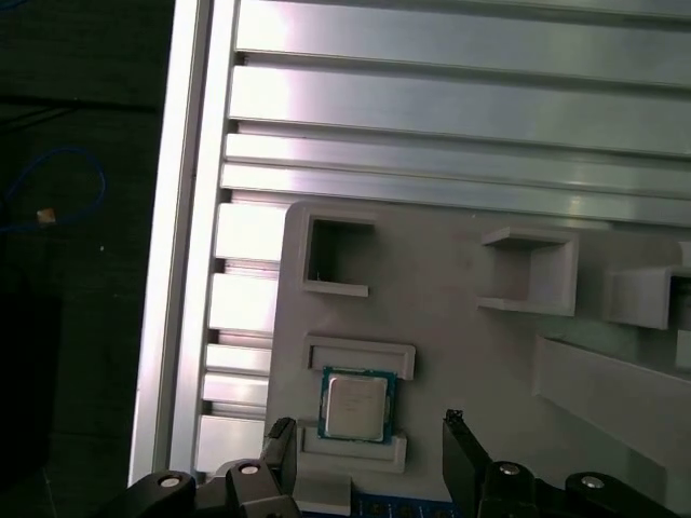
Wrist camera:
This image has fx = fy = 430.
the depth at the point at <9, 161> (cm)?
Approximately 112.2cm.

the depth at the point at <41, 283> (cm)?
Approximately 110.9cm.

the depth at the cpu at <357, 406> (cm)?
Approximately 21.6cm.

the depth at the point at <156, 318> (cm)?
Approximately 24.0cm.

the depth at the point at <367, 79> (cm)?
Approximately 24.4cm.

